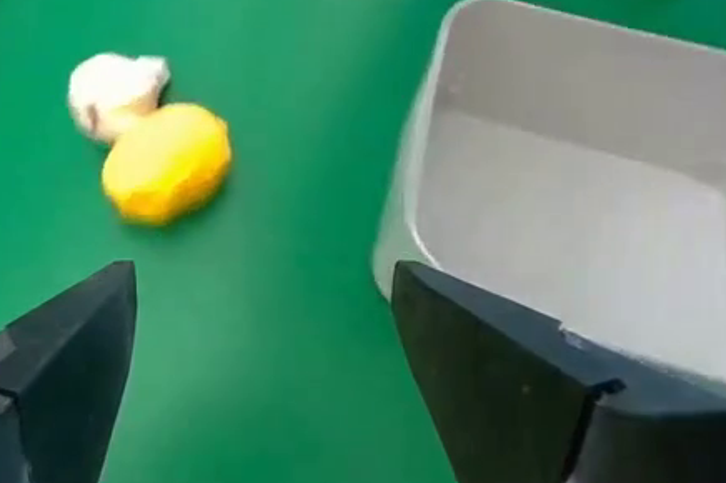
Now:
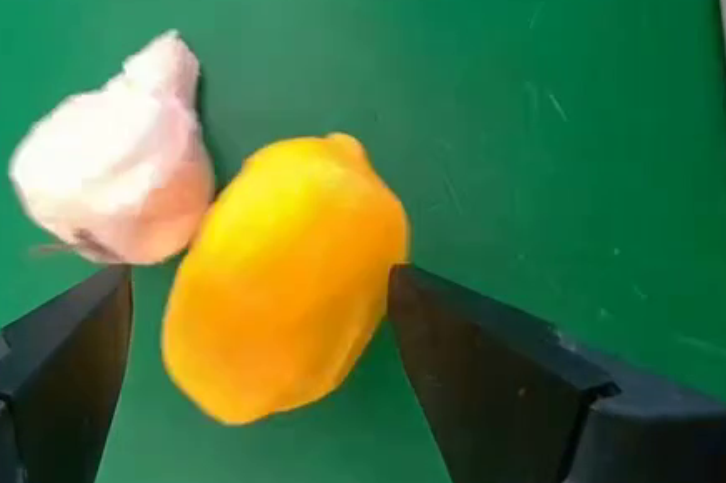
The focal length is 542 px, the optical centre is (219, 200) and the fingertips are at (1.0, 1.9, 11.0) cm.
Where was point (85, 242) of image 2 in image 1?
[91, 114]
